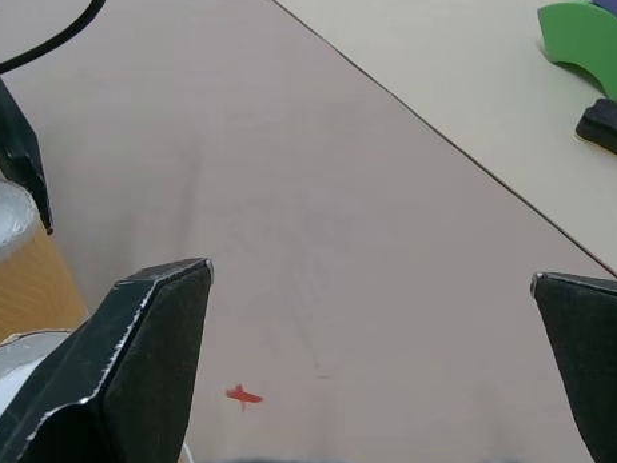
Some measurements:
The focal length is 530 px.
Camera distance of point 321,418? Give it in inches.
Roughly 9.2 inches
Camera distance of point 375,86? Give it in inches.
Roughly 17.0 inches
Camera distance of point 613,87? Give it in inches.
Roughly 16.2 inches
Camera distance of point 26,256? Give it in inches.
Roughly 7.9 inches
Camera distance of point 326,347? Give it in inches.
Roughly 10.2 inches
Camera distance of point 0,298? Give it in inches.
Roughly 7.8 inches
